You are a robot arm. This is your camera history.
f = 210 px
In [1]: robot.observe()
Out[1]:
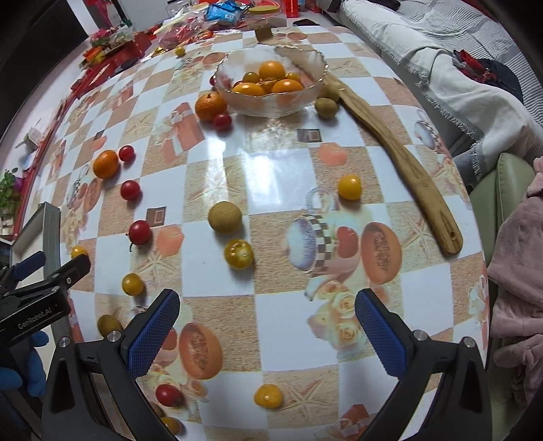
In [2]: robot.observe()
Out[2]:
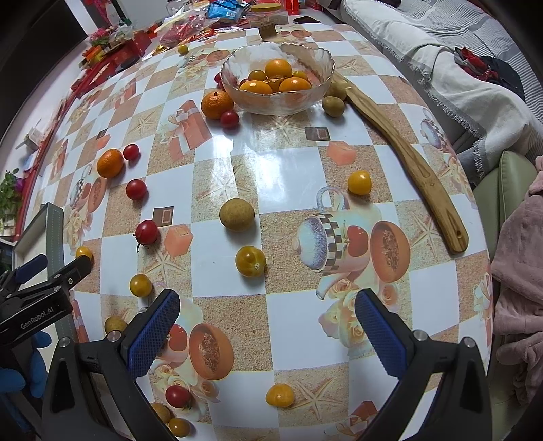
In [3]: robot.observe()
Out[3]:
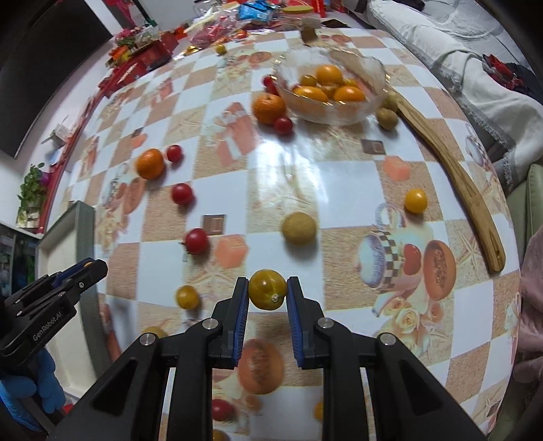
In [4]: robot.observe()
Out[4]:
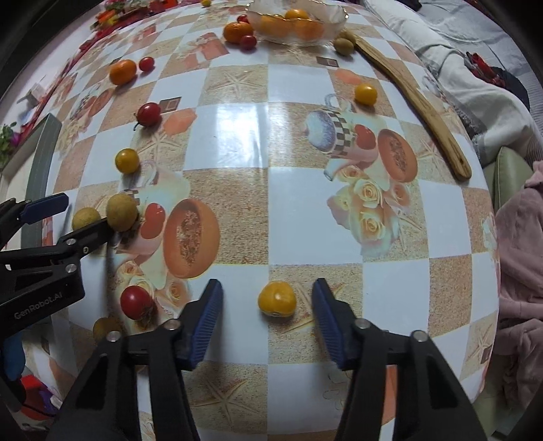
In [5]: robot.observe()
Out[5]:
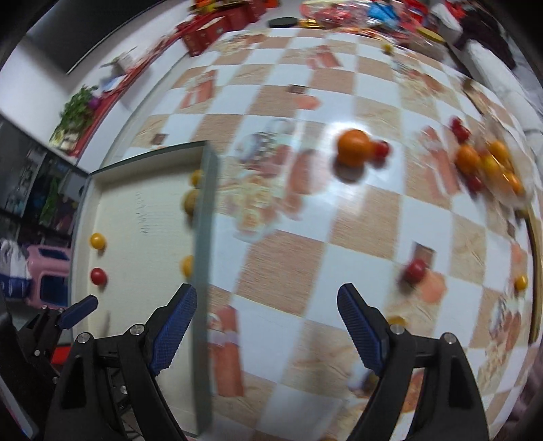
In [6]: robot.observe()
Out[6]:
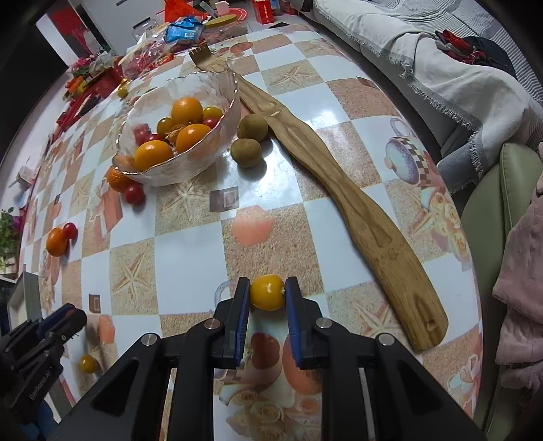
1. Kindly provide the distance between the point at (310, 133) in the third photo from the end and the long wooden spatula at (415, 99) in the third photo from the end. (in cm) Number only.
14.2
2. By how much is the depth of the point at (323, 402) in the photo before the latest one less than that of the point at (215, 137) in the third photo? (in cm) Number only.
8.9
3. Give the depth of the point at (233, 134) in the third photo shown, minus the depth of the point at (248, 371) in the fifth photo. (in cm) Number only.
6.2
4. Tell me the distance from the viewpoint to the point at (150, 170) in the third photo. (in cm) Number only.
20.6
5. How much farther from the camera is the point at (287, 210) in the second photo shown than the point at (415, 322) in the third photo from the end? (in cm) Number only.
5.9
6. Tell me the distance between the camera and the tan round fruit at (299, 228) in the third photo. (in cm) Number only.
15.1
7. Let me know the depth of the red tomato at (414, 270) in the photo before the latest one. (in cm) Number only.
13.3
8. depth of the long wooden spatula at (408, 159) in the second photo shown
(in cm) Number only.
16.5
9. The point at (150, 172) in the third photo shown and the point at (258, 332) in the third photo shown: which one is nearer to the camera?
point at (258, 332) in the third photo shown
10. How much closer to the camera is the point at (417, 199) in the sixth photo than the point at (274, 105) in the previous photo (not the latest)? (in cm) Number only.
10.1
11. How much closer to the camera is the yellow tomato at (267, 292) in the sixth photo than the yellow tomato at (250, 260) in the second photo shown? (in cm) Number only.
4.0
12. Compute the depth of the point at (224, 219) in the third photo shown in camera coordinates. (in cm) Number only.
18.9
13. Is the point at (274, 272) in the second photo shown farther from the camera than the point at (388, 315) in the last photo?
yes
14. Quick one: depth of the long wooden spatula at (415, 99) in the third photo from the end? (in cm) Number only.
14.5
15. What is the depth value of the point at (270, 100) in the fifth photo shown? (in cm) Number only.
23.1
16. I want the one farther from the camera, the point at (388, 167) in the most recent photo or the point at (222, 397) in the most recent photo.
point at (388, 167) in the most recent photo
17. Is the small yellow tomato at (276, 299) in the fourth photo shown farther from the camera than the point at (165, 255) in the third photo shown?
no
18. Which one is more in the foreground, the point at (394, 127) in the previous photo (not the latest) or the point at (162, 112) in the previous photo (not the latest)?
point at (394, 127) in the previous photo (not the latest)
